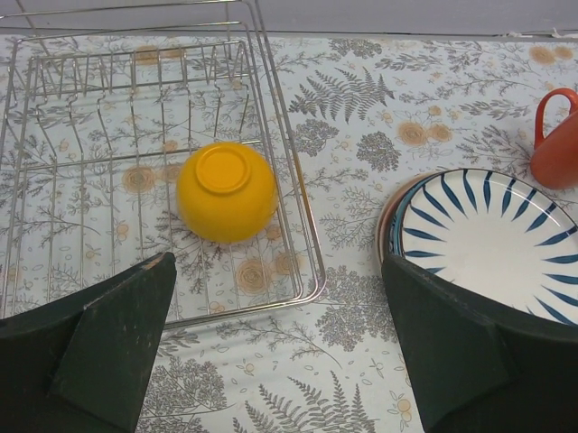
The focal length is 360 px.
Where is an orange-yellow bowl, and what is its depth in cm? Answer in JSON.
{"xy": [226, 182], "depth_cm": 33.2}
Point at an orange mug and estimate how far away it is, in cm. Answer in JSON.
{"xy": [554, 158], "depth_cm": 42.1}
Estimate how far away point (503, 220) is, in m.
0.382
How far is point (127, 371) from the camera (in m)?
0.106
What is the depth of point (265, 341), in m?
0.360
